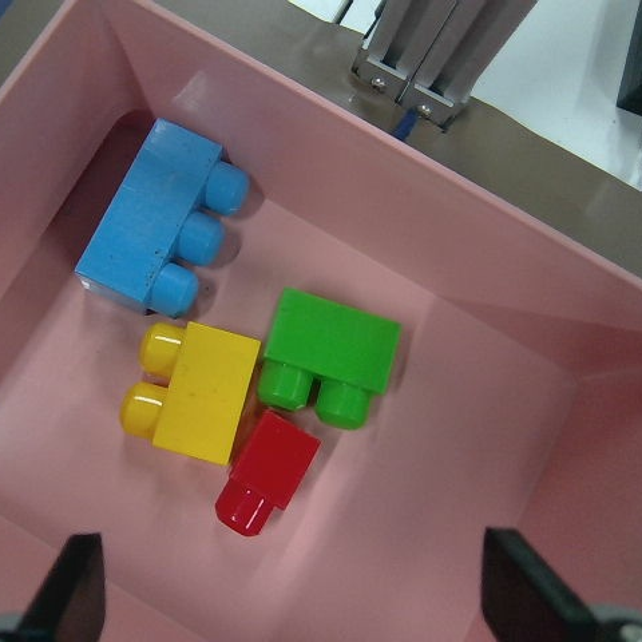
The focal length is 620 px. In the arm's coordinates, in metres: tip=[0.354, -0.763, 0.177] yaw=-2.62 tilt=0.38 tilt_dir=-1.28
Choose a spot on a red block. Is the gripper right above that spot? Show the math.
Red block: pixel (265, 475)
Spot straight below the gripper: (245, 517)
Offset right in the image: about 0.010 m
Offset up in the image: about 0.019 m
Image right, in the arm's axes = (cos(yaw), sin(yaw)) = (cos(-2.62), sin(-2.62)) = (-0.867, -0.498)
Image up, in the arm's axes = (-sin(yaw), cos(yaw)) = (0.498, -0.867)
Move = offset right * image right + offset up * image up = 0.010 * (-0.867, -0.498) + 0.019 * (0.498, -0.867) = (0.001, -0.021) m
Goal = tip + move = (0.354, -0.763) + (0.001, -0.021) = (0.355, -0.784) m
Distance to move = sqrt(0.001^2 + (-0.021)^2) = 0.021 m
Lined up (within 0.02 m)? 0.021 >= 0.02, so no
